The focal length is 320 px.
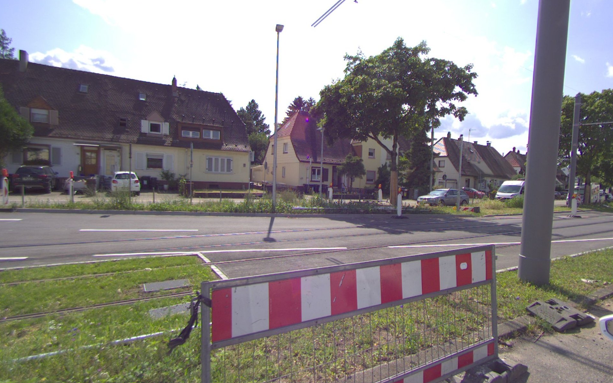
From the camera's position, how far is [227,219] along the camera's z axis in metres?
12.1

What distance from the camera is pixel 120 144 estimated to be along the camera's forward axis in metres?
24.9

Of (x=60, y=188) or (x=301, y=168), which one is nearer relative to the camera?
(x=60, y=188)

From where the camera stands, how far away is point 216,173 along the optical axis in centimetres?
2867

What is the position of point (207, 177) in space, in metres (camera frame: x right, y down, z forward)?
(-8.83, -1.24, 28.31)

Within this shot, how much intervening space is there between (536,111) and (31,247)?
9.89 m

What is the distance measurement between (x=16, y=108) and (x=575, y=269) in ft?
105

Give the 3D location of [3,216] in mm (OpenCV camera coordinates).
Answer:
(-10050, 796, 10536)

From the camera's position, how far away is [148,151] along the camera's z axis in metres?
26.2

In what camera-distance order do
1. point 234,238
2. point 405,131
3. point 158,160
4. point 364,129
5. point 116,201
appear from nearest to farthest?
point 234,238, point 116,201, point 364,129, point 405,131, point 158,160

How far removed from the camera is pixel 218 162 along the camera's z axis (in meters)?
28.7

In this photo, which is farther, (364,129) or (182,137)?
(182,137)

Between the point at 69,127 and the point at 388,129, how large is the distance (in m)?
23.4

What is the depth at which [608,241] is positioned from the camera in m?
10.1

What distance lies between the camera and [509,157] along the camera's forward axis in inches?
2670

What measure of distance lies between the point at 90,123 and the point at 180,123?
21.4 ft

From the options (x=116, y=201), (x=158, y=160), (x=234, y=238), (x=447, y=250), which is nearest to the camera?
(x=447, y=250)

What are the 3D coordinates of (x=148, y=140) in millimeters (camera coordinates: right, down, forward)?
(-12825, -3939, 25759)

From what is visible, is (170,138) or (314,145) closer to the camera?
(170,138)

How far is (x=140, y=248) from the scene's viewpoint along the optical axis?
23.1 feet

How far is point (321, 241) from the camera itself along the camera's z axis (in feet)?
28.1

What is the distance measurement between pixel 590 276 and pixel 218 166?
26.7 m

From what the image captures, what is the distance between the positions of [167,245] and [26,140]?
22468 millimetres
